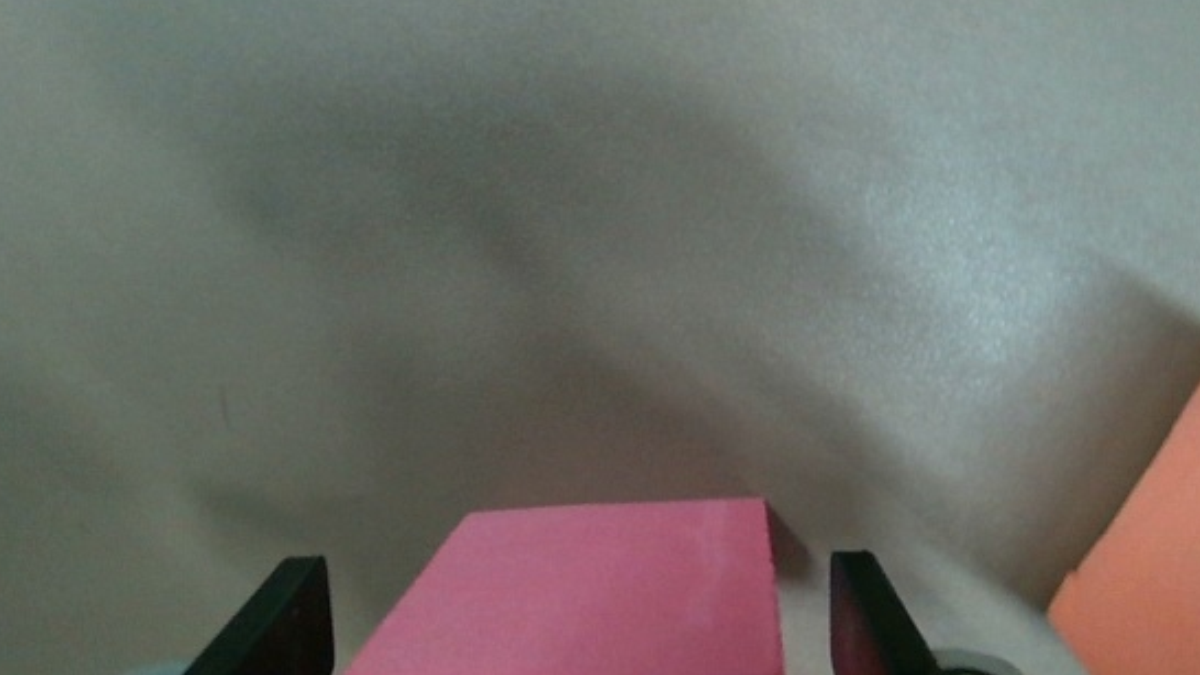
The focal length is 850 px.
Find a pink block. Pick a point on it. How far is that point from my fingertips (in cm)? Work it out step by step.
Where the fingertips would meet: at (582, 568), depth ≈ 16.4 cm
Pink block: at (585, 640), depth ≈ 11.6 cm
Ahead = object depth - fingertip depth = 11.6 - 16.4 = -4.8 cm
Right of the fingertips ≈ 0.4 cm
Down from the fingertips ≈ -0.7 cm
Straight-line distance = sqrt(ahead^2 + right^2 + down^2) = sqrt((-4.8)^2 + 0.4^2 + (-0.7)^2) = 4.9 cm
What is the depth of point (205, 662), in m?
0.115
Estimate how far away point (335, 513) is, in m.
0.172
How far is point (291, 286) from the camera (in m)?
0.168
